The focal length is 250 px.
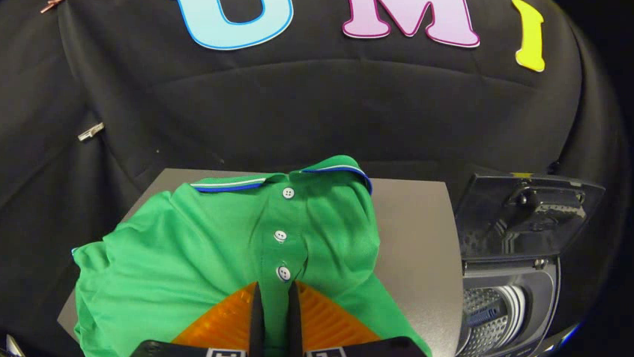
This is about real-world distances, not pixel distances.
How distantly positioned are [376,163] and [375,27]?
1.627ft

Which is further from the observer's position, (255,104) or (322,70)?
(255,104)

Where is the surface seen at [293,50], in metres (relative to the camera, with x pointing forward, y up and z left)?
(0.567, 0.388, 0.048)

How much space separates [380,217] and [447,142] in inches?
25.32

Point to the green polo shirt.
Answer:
(212,244)

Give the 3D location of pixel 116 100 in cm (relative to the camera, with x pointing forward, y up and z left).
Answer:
(61.6, 33.4, 69.3)

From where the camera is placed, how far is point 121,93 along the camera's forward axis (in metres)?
0.610

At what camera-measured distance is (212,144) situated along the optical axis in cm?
79.9

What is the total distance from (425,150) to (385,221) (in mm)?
626

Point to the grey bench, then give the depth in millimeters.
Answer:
(418, 237), 213 millimeters

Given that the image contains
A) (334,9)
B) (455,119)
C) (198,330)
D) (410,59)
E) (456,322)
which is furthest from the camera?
(455,119)

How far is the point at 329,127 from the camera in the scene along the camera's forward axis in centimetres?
73.7

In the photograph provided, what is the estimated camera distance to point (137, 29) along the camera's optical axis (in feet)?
1.494

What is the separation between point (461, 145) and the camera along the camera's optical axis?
2.388 ft

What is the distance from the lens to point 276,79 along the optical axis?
24.70 inches

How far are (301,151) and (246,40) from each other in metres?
0.434

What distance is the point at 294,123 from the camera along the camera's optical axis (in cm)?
73.3

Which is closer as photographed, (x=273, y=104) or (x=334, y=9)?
(x=334, y=9)

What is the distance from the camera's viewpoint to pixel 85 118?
56.6cm
